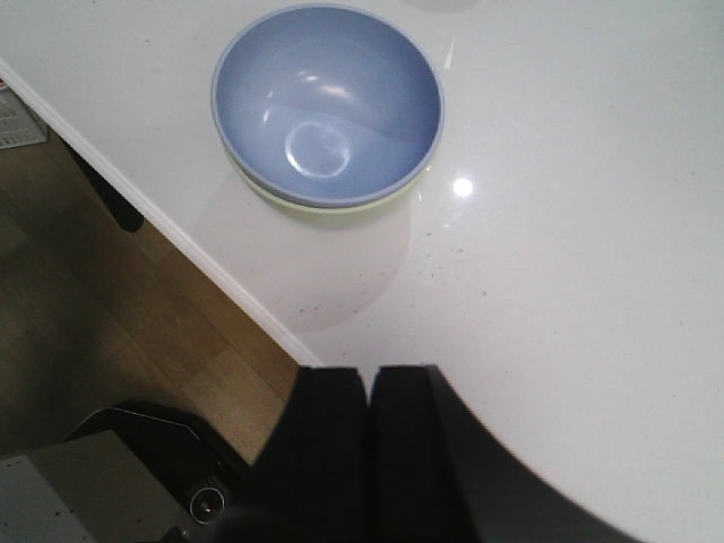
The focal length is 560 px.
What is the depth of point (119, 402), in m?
1.131
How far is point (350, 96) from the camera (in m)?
0.379
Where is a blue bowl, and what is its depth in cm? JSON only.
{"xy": [328, 101], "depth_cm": 37.9}
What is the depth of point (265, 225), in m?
0.370
